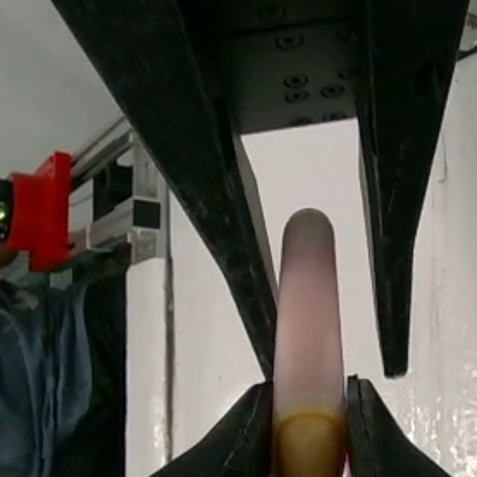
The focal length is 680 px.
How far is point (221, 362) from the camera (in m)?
0.583
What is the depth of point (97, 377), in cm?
90.6
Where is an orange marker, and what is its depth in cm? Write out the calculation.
Location: (309, 376)
Endpoints: (274, 396), (345, 396)
Size in pixels = 345 − 274 = 71 px
Real size ≈ 1.4 cm
Depth = focal length × real size / size in pixels = 680 × 1.4 / 71 = 13.4 cm
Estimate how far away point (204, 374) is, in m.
0.608
